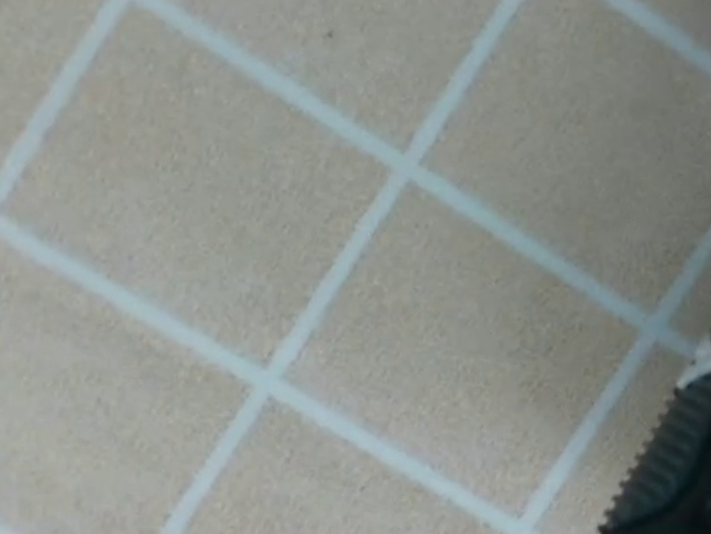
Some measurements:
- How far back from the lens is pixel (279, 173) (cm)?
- 20.2 centimetres
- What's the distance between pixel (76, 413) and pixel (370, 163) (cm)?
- 5.8 centimetres
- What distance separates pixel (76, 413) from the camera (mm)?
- 205 millimetres
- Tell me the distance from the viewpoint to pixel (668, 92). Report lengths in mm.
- 204 millimetres
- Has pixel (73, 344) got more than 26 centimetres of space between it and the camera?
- no
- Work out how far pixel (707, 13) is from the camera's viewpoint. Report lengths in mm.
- 203 millimetres
